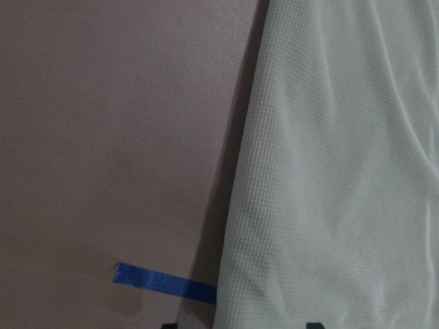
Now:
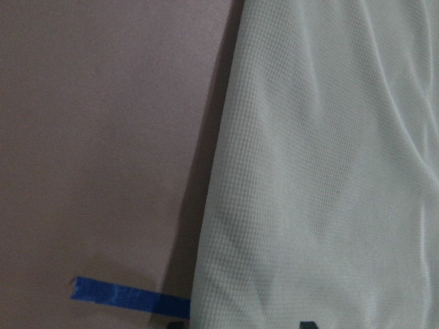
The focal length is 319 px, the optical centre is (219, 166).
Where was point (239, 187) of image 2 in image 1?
[262, 184]
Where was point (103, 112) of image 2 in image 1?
[143, 115]
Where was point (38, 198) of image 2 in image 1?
[87, 192]
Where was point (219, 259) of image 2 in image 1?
[243, 249]
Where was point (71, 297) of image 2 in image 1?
[113, 281]
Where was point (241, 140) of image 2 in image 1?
[264, 141]
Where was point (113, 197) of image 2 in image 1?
[151, 191]
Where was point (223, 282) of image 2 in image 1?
[247, 270]
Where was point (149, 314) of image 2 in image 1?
[181, 298]
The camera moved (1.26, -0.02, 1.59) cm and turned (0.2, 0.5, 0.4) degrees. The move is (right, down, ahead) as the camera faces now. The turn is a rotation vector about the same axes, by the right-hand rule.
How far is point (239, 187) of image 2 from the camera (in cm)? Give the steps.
Same point in image 1: (262, 184)
Lens distortion: small
With the camera's turn undone = (262, 184) rotated by (-0.2, -0.5, -0.4) degrees = (259, 185)
Parallax in x = 259 - 239 = 20 px
Pixels from centre = 259 - 219 = 40 px
Depth = (focal length * move right - pixels from centre * move ahead) / parallax = (319 * 1.26 - 40 * 1.59) / 20 = (401.94 - 63.6) / 20 = 338.34 / 20 = 16.9 cm
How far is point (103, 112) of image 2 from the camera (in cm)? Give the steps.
Same point in image 1: (143, 115)
Lens distortion: small
With the camera's turn undone = (143, 115) rotated by (-0.2, -0.5, -0.4) degrees = (140, 117)
Parallax in x = 140 - 103 = 37 px
Pixels from centre = 140 - 219 = -79 px
Depth = (focal length * move right - pixels from centre * move ahead) / parallax = (319 * 1.26 - (-79) * 1.59) / 37 = (401.94 - (-125.61)) / 37 = 527.55 / 37 = 14.3 cm
